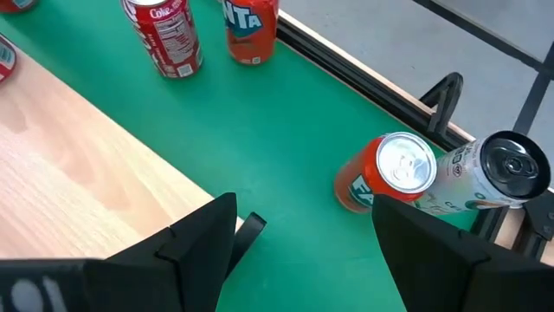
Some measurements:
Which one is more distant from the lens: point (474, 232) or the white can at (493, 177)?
Point (474, 232).

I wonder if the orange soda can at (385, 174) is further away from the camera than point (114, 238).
Nope.

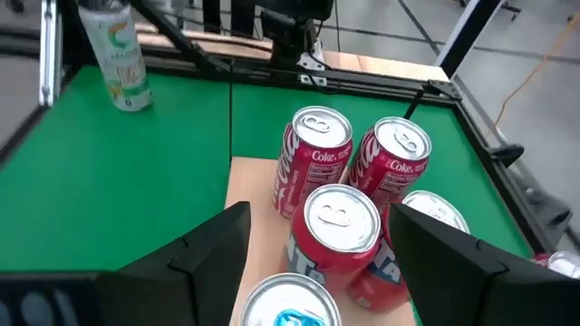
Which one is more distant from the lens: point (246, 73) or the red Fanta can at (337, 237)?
Point (246, 73).

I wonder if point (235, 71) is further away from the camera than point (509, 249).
Yep.

